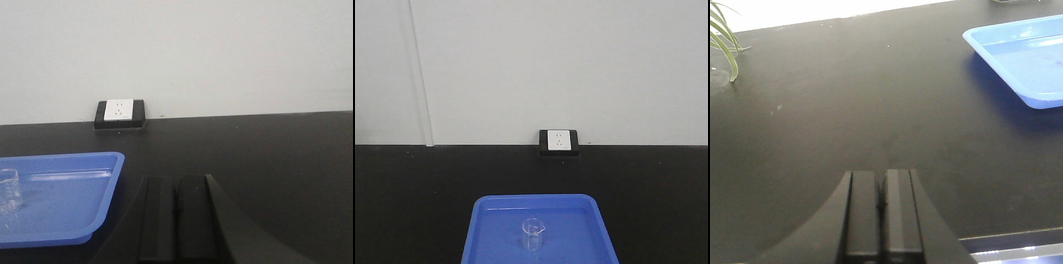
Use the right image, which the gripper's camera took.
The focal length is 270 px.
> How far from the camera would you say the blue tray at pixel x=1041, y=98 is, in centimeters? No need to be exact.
32
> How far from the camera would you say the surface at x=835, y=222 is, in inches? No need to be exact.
3
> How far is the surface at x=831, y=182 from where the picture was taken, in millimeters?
286
